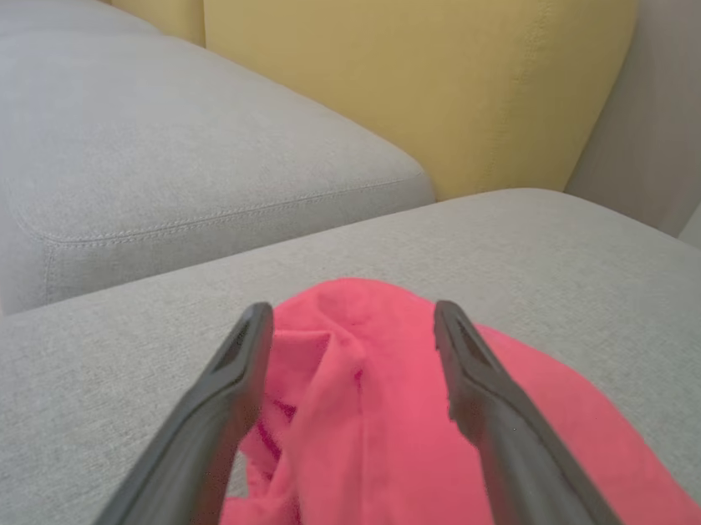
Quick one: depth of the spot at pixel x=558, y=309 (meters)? ~0.293 meters
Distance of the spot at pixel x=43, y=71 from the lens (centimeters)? ~72.3 centimeters
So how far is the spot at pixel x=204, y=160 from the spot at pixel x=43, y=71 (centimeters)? ~49.7 centimeters
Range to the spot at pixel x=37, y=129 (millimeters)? ~518 millimeters
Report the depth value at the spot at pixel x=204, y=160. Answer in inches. ~19.2 inches
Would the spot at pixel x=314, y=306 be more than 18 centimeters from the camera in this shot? no
